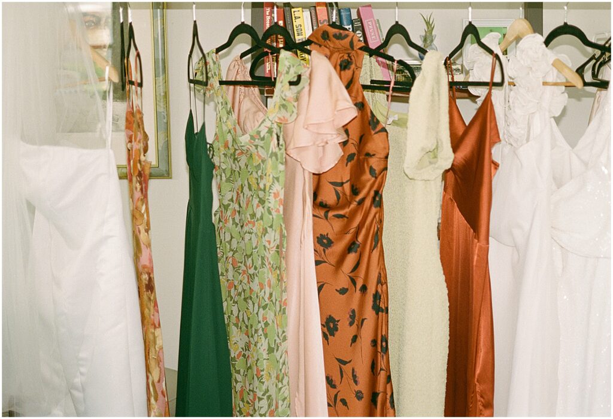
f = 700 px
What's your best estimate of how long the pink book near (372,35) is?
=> 0.27 m
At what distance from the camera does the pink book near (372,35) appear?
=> 2.41 m
